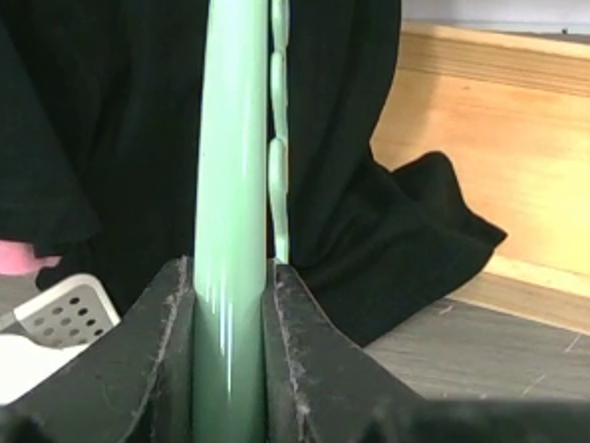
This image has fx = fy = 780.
From the lens, the spot at pixel column 0, row 106 is about 32.7 cm away.
From the viewpoint of this photo, the spot at pixel column 547, row 271 is 55.1 cm away.
The spot at pixel column 195, row 74 and the spot at pixel column 173, row 60 sit about 1.9 cm from each other.
The z-distance from the camera to the spot at pixel column 195, row 74 is 42.4 cm.
Comparing the spot at pixel column 110, row 138 with the spot at pixel column 84, row 374, the object at greater depth is the spot at pixel column 110, row 138.
The Euclidean distance from the spot at pixel column 547, row 271 to the spot at pixel column 344, row 223 measures 14.4 cm.
As far as I can tell, the spot at pixel column 173, row 60 is 40.8 cm from the camera.
From the viewpoint of this photo, the spot at pixel column 344, row 223 is 58.2 cm away.
